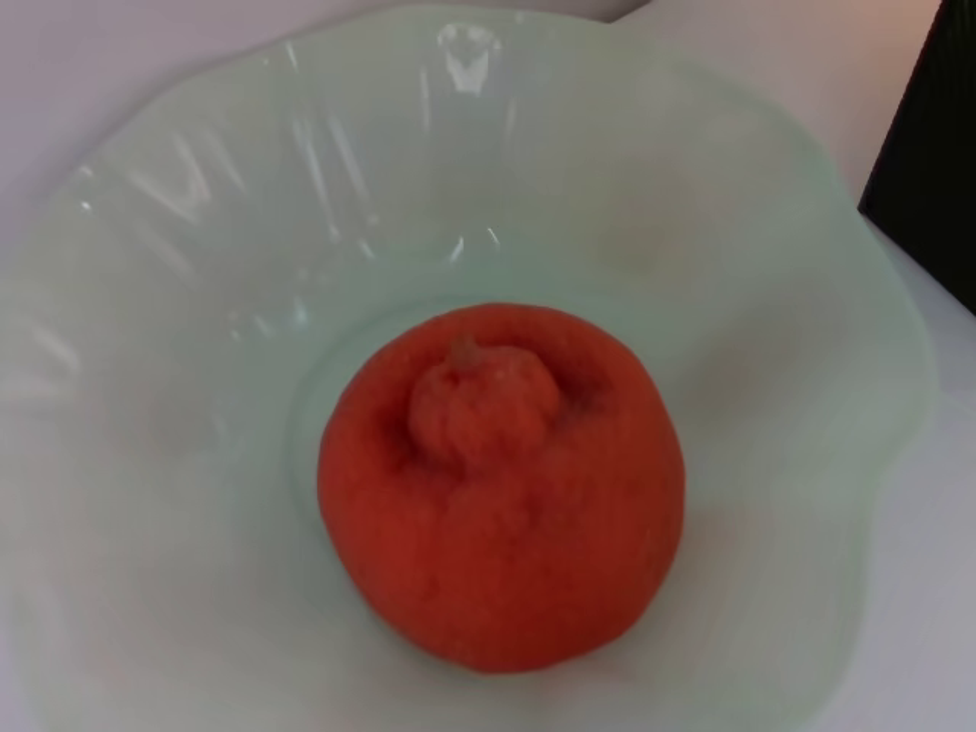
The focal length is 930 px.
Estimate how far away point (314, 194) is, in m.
0.277
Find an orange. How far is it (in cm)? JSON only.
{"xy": [504, 488], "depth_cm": 18.4}
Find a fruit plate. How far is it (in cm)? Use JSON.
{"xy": [854, 351], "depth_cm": 21.3}
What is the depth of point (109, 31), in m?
0.246
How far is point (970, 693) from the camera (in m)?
0.219
